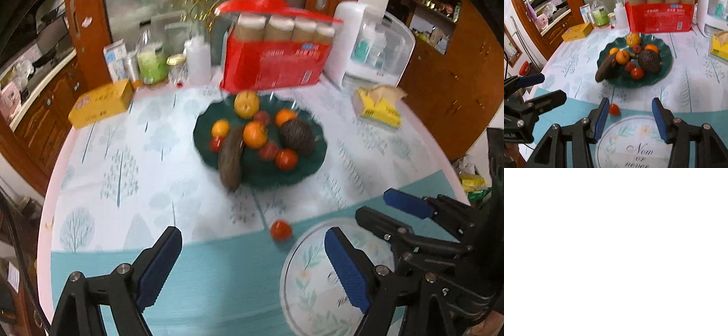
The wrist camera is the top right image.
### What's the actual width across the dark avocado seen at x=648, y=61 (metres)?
0.061 metres.

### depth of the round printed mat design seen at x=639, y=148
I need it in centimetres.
18.6 centimetres.

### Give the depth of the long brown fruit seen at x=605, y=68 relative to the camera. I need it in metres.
0.280 metres.

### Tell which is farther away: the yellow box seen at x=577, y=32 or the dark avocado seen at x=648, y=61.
The yellow box.

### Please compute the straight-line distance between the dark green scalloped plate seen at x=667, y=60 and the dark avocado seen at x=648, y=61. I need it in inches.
2.7 inches.

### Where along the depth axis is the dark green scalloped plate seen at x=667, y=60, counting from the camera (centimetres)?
29.8 centimetres.

